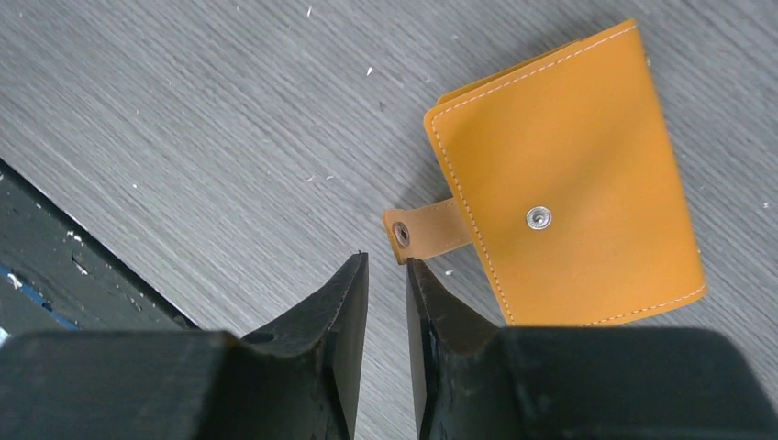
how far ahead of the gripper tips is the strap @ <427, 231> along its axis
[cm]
1.9 centimeters
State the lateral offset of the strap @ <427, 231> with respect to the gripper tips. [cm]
1.8 centimeters right
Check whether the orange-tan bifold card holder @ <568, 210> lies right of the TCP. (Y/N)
Y
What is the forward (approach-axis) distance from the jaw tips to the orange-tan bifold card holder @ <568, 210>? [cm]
0.9 centimeters
